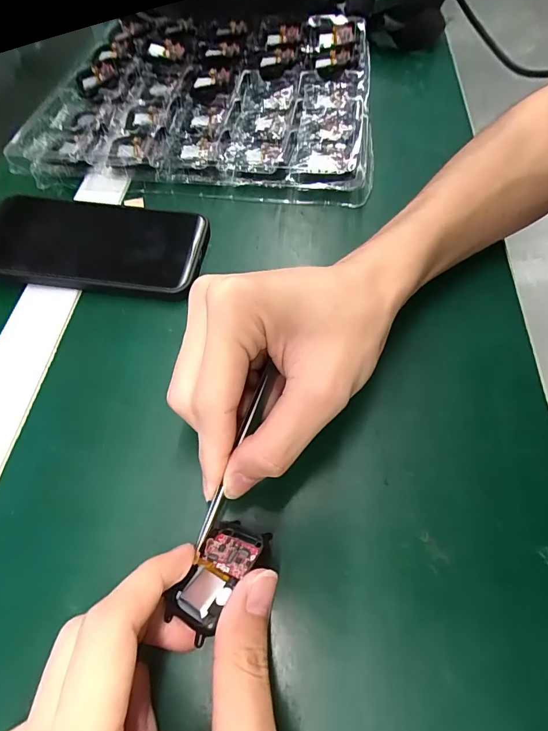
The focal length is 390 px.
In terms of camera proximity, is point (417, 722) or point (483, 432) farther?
point (483, 432)

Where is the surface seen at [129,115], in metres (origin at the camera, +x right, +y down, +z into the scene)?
(-0.134, -0.231, 0.359)

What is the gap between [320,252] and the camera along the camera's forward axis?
0.300 metres

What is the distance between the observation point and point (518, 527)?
0.193 m

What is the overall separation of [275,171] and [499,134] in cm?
15.7

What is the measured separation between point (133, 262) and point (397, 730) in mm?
283

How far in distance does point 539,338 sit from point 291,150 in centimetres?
108.4

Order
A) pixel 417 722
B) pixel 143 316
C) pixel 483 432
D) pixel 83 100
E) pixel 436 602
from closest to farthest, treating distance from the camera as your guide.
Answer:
pixel 417 722
pixel 436 602
pixel 483 432
pixel 143 316
pixel 83 100

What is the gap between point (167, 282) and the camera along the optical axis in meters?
0.262

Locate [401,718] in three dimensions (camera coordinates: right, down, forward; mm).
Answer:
(51, 141, 158)

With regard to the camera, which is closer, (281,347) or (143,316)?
(281,347)

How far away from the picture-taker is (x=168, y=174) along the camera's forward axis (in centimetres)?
32.1

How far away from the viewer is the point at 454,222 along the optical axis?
8.91 inches

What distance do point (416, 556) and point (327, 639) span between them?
0.183ft

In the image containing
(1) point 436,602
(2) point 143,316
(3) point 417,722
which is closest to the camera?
(3) point 417,722

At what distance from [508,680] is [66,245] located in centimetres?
34.4

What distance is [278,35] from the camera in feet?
1.370

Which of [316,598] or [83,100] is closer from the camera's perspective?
[316,598]

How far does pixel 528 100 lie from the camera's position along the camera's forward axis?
28.8 cm

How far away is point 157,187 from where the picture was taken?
31.9 cm

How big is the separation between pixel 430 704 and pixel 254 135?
0.386 metres

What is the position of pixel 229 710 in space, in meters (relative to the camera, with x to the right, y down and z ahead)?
(-0.014, 0.112, 0.128)

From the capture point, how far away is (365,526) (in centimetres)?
19.7
